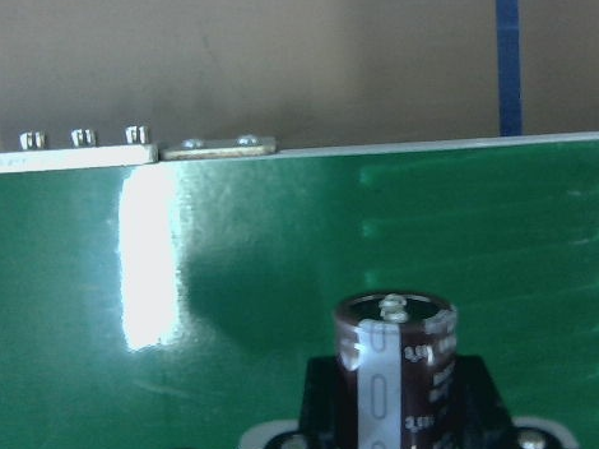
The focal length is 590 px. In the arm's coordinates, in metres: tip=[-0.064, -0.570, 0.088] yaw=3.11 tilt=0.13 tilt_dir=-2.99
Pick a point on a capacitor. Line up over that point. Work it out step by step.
Capacitor: at (396, 338)
Going straight down, the gripper lands at: (393, 393)
Gap right in the picture ≈ -0.004 m
Gap up in the picture ≈ 0.025 m
Picture right, in the arm's axes = (cos(yaw), sin(yaw)) = (cos(3.11), sin(3.11)) = (-1.000, 0.032)
Picture up, in the arm's axes = (-sin(yaw), cos(yaw)) = (-0.032, -1.000)
Move = gap right · picture right + gap up · picture up = -0.004 · (-1.000, 0.032) + 0.025 · (-0.032, -1.000) = (0.003, -0.025) m
Goal = tip + move = (-0.064, -0.570) + (0.003, -0.025) = (-0.061, -0.595) m
Distance to move = √(0.003² + (-0.025)²) = 0.025 m
Lined up before moving (within 0.02 m)? 0.025 ≥ 0.02, so no
